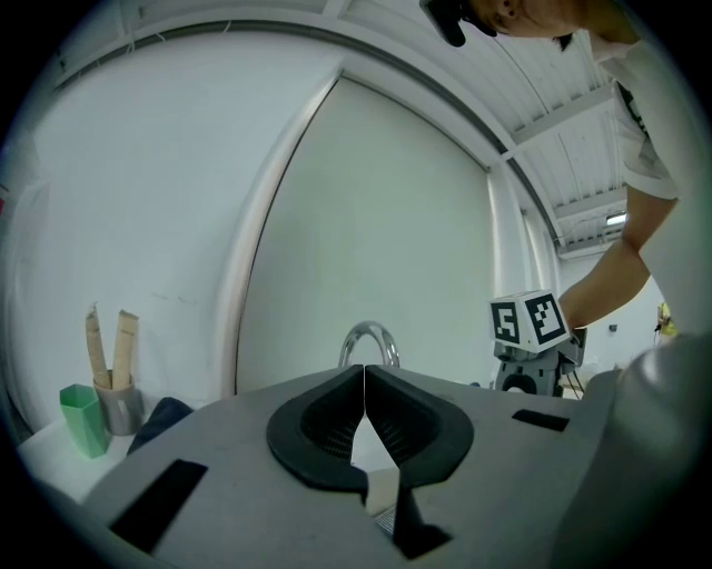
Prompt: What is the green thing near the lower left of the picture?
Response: A green cup-like container.

Prompt: Which is closer: point x=318, y=178, the faucet located at x=369, y=328?
Response: the faucet located at x=369, y=328

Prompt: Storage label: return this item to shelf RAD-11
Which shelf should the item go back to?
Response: RAD-11

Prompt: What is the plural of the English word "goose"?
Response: Geese

Prompt: Depth of point x=326, y=231 from the viewer? (in meters) No need to be exact.
Response: 0.53 m

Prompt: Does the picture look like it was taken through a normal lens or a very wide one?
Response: A very wide, fisheye-like lens.

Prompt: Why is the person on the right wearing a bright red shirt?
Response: The shirt is white, not red.

